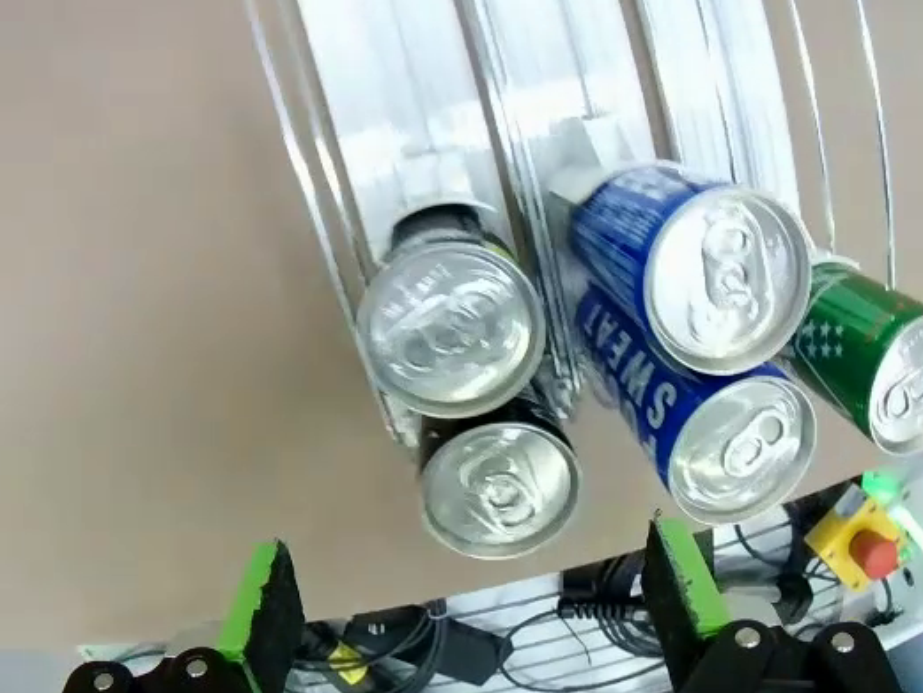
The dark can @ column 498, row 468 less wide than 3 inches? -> yep
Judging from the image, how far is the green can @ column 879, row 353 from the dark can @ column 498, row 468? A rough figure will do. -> 5 inches
